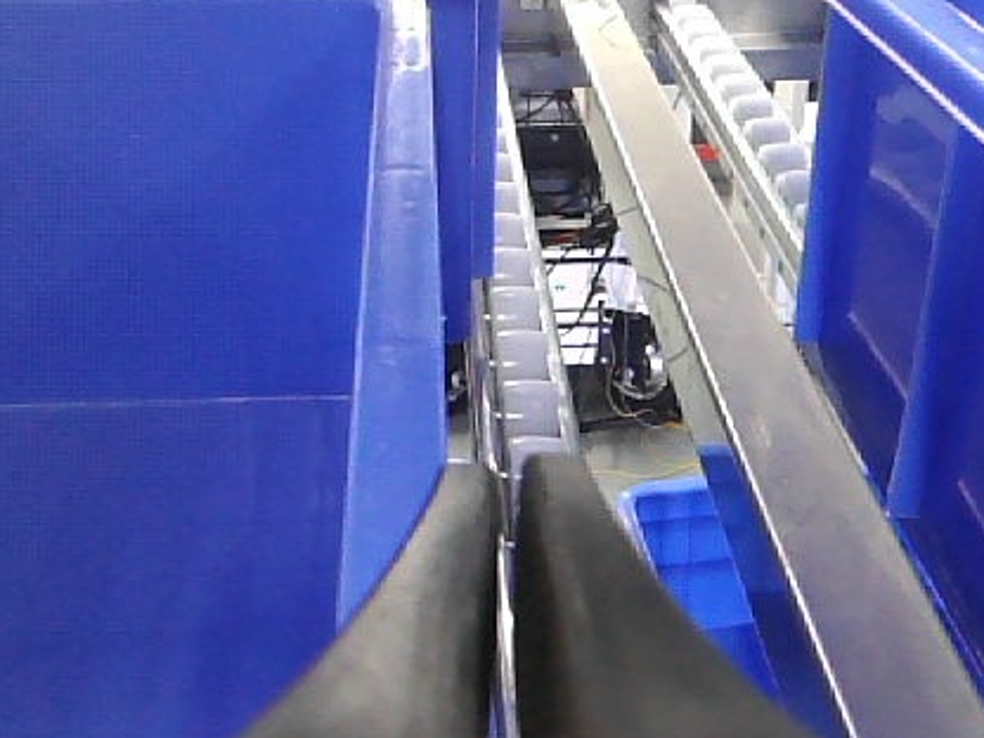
Projected onto the approach axis, the distance from the fingertips to the steel rail at (x=734, y=346) comes to 0.285 metres.
With respect to the gripper tips, the lateral displacement of the tall bin at (x=91, y=320) is 0.147 metres left.
The lateral move that lines the hand up with the roller lane at (x=521, y=365) is 0.008 metres right.
Along where the gripper points, the separation between its tips and the tall bin at (x=91, y=320) is 0.282 metres.
Measured along the approach axis, the fingertips are short of the roller lane at (x=521, y=365) by 0.330 metres.
